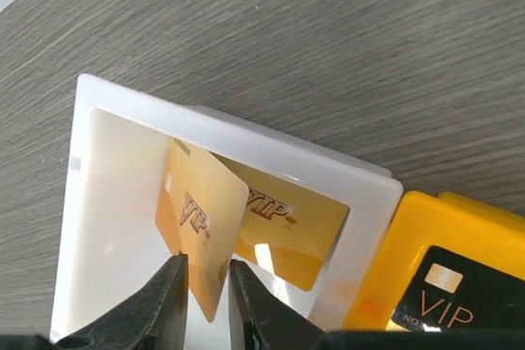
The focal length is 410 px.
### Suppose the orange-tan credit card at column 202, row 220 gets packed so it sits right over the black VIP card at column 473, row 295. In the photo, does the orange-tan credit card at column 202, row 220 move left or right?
right

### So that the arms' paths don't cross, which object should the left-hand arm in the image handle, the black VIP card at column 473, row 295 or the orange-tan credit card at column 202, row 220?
the orange-tan credit card

